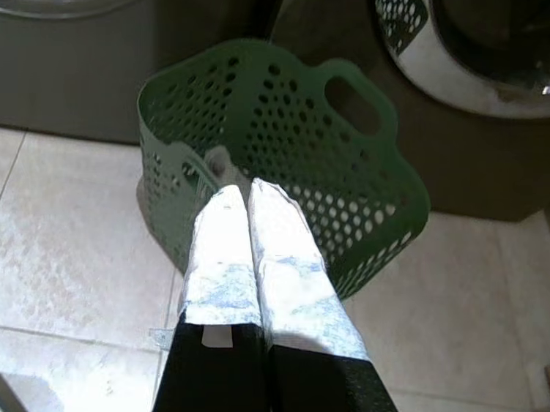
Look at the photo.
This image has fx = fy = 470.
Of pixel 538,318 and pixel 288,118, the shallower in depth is pixel 288,118.
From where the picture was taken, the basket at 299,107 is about 75.4 cm away.
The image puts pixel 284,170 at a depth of 84.7 cm.
